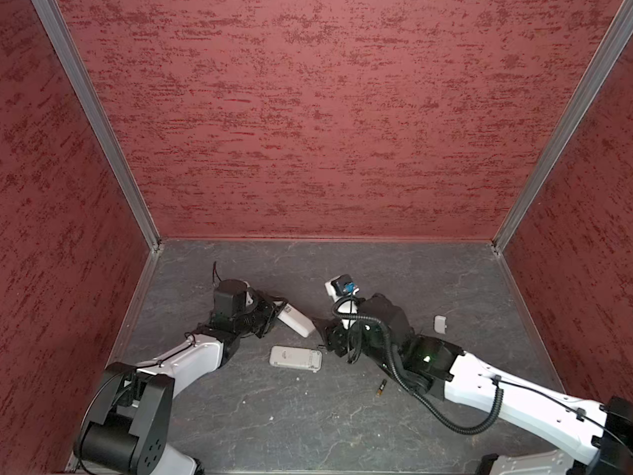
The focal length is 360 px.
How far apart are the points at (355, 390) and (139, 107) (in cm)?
90.1
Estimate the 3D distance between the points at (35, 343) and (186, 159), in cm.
59.3
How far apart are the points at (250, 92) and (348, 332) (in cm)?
63.2
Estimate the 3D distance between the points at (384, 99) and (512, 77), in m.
0.304
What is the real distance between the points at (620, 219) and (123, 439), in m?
1.029
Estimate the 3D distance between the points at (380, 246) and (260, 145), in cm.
51.1
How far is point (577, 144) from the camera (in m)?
0.931
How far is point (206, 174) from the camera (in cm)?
106.9
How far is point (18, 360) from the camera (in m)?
0.706
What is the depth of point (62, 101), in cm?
82.2
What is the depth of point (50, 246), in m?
0.777
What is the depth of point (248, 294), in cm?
74.7
